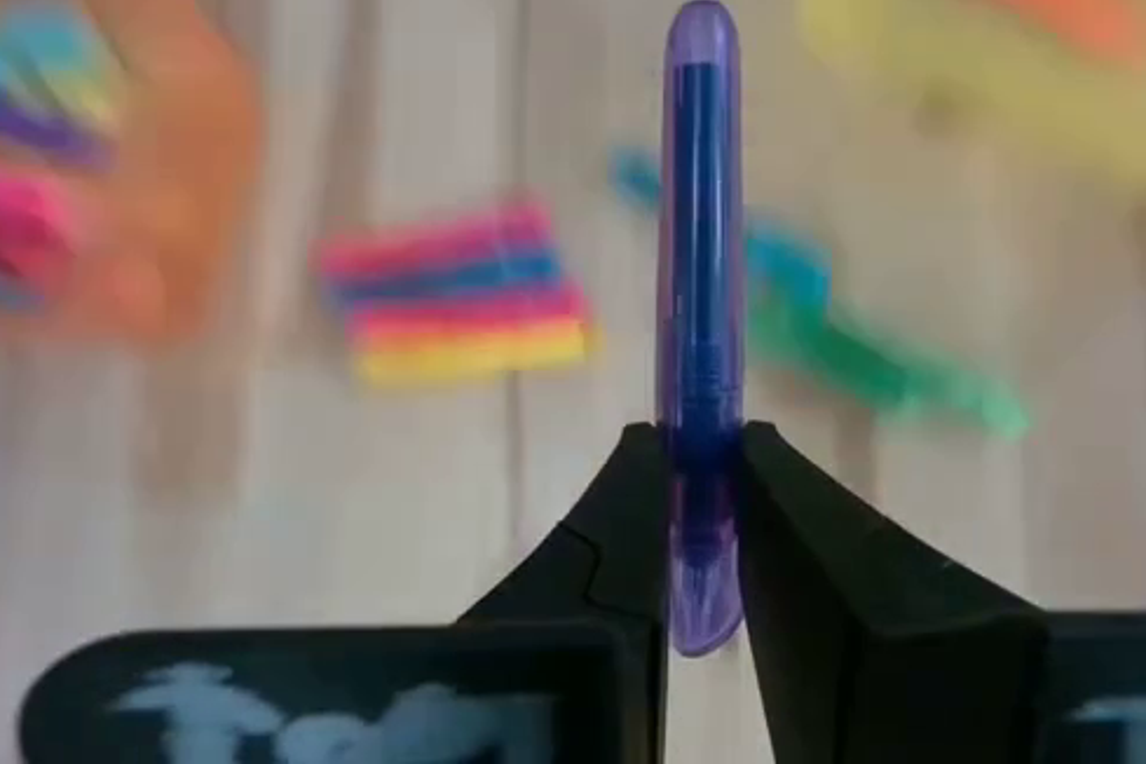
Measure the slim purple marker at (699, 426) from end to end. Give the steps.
Real size: about 8.7 cm
Edges: (699, 1), (699, 655)
Size in pixels = 655 - 1 = 654 px
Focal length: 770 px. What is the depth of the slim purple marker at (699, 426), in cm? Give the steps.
Distance = focal length * real size / size in pixels = 770 * 8.7 / 654 = 10.2 cm
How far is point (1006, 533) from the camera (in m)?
0.24
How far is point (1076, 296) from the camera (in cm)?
24.7
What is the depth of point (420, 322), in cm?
26.3
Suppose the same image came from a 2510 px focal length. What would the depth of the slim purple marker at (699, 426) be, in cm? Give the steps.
Distance = focal length * real size / size in pixels = 2510 * 8.7 / 654 = 33.4 cm
